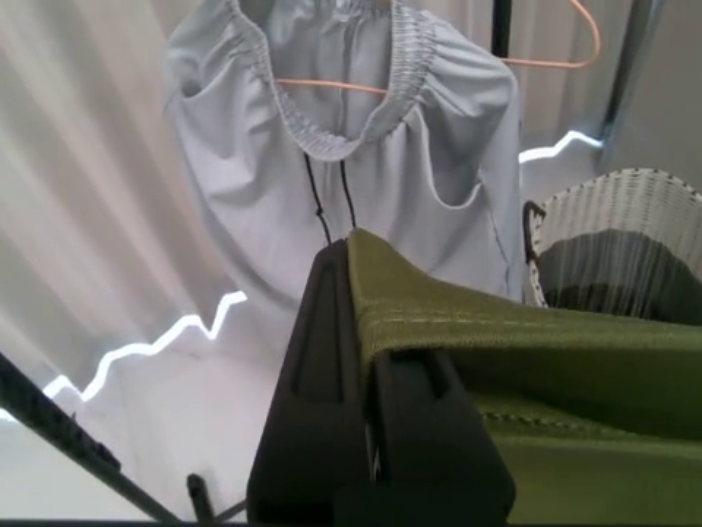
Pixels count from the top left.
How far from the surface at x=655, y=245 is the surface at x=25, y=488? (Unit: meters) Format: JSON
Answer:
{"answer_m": 1.647}
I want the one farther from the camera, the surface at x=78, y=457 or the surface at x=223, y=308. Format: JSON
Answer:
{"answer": "surface at x=223, y=308"}
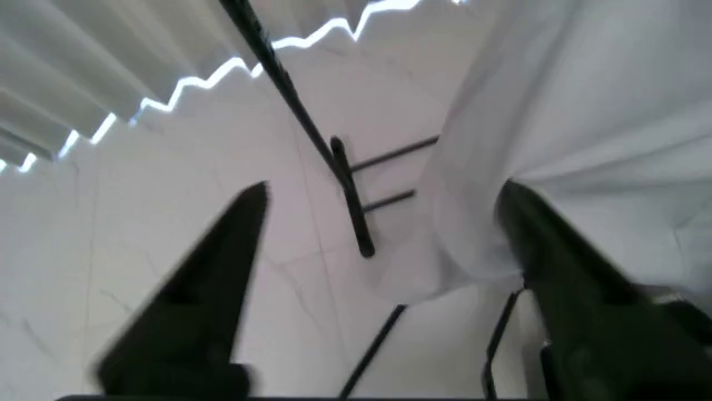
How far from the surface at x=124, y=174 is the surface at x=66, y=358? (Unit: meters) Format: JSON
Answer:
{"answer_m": 0.639}
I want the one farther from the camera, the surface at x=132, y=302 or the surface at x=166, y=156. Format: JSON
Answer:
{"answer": "surface at x=166, y=156"}
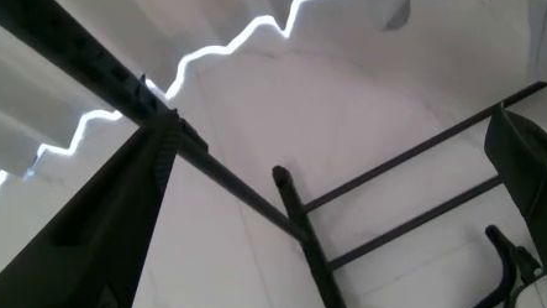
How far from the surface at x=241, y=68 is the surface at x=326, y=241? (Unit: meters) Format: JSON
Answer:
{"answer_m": 0.593}
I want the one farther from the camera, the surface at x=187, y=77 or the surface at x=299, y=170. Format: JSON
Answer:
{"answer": "surface at x=187, y=77"}
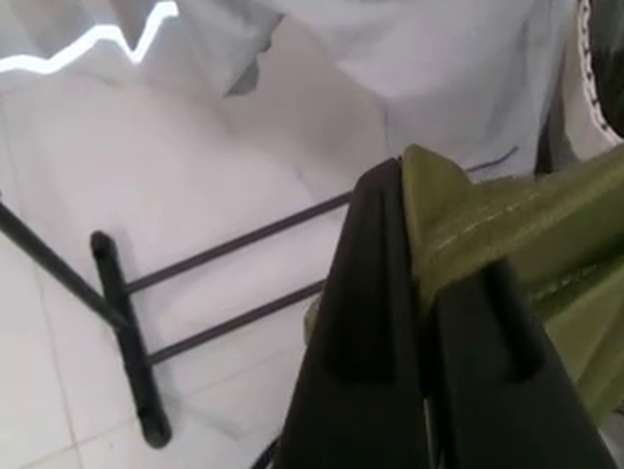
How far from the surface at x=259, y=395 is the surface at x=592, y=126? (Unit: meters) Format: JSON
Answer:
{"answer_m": 0.667}
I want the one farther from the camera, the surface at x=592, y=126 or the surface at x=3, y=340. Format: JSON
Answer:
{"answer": "surface at x=3, y=340"}
